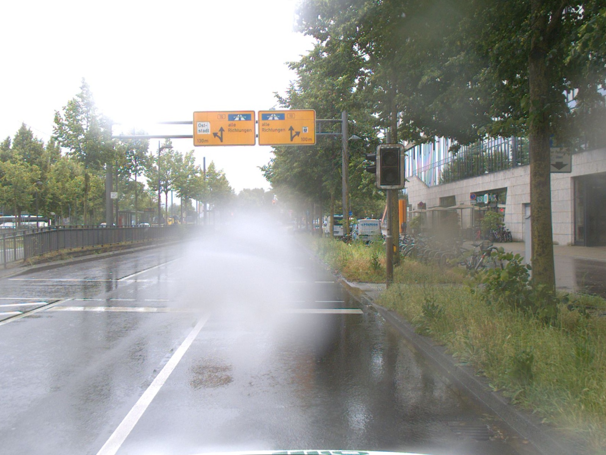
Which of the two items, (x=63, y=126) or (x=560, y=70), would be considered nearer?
(x=560, y=70)

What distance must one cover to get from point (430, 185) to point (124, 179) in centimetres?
3762

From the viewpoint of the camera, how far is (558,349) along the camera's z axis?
568 cm

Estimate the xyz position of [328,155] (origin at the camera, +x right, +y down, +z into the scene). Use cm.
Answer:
(158, -424, 3767)

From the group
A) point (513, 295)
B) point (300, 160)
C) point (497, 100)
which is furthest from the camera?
point (300, 160)

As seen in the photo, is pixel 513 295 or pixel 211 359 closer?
pixel 513 295

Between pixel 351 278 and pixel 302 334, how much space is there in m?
16.3

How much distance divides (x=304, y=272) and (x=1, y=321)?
53.5m

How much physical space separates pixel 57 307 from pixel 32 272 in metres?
7.85

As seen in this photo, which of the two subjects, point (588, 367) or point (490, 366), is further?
point (490, 366)

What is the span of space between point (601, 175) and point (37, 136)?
214 feet

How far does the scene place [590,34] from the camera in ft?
16.3

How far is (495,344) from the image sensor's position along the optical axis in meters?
6.07

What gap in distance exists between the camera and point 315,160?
125 ft

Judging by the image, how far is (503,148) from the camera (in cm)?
1218

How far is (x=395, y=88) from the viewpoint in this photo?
17.3 meters

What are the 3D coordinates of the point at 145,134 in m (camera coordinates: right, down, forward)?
(-9.47, -5.34, 36.46)

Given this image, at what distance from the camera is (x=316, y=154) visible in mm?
38472

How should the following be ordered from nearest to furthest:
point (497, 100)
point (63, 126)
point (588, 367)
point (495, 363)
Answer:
point (588, 367)
point (495, 363)
point (497, 100)
point (63, 126)

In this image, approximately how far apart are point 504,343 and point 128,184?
32.0 metres

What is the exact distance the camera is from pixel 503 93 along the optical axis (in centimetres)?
1008

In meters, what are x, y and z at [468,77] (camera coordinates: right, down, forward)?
(2.45, -2.11, 9.09)

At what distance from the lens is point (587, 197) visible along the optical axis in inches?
1303
